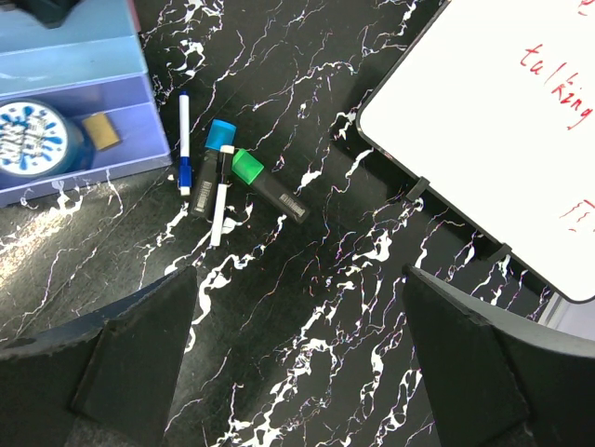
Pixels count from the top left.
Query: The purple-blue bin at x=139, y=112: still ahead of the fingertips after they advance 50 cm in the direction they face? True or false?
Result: False
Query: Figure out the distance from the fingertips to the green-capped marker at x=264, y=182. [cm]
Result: 26.6 cm
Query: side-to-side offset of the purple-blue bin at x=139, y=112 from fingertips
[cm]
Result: Left 16.6 cm
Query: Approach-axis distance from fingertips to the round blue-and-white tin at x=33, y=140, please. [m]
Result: 0.158 m
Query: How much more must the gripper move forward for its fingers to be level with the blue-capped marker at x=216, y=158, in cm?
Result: 22.7 cm
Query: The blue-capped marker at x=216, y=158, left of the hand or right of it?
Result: Left
